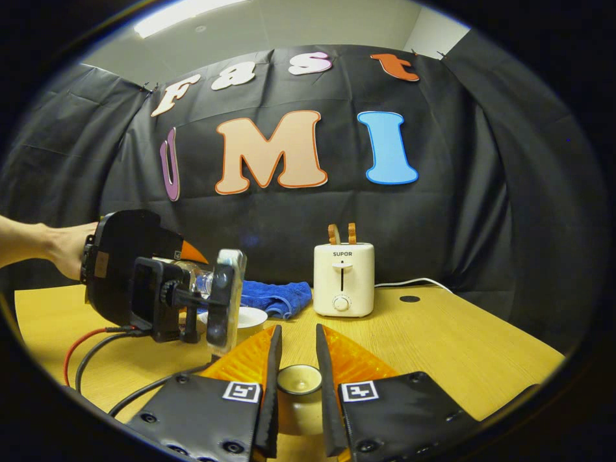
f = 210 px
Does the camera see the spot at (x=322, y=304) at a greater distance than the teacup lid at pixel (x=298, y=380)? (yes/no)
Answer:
Yes
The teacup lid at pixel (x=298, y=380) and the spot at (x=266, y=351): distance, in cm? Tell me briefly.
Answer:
Roughly 2.7 cm.
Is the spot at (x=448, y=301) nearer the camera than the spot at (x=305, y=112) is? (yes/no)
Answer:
Yes
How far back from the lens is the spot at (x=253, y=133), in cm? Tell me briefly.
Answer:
Looks like 63.5 cm.
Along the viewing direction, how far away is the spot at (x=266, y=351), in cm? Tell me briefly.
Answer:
The camera is 9.6 cm from the spot at (x=266, y=351).
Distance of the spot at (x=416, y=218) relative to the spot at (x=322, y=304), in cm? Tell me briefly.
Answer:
40.7 cm or so.
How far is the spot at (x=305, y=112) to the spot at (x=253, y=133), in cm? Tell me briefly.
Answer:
Around 20.0 cm.
